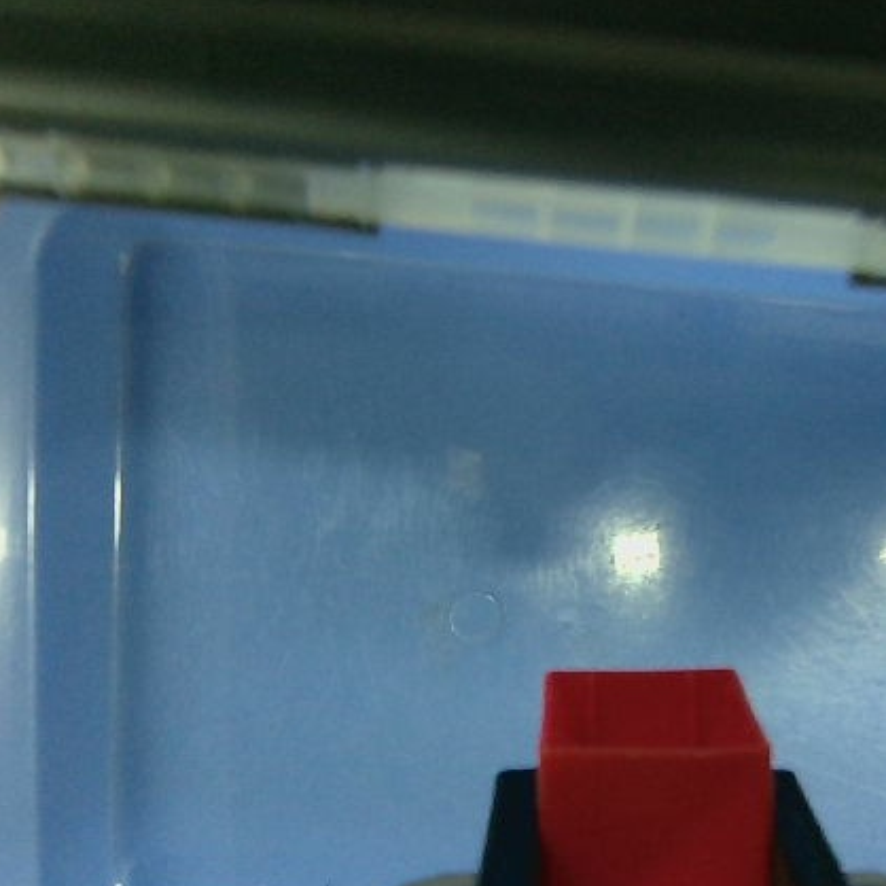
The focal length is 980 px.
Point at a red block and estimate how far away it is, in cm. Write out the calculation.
Pixel: (656, 762)
Endpoints: (539, 822), (772, 822)
Size in the image = 772 - 539 = 233 px
Real size ~ 3.2 cm
Depth = focal length * real size / size in the image = 980 * 3.2 / 233 = 13.5 cm
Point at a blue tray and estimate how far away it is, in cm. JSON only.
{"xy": [327, 482], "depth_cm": 30.3}
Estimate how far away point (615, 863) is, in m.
0.134
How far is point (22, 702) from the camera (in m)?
0.283
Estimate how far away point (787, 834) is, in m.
0.136
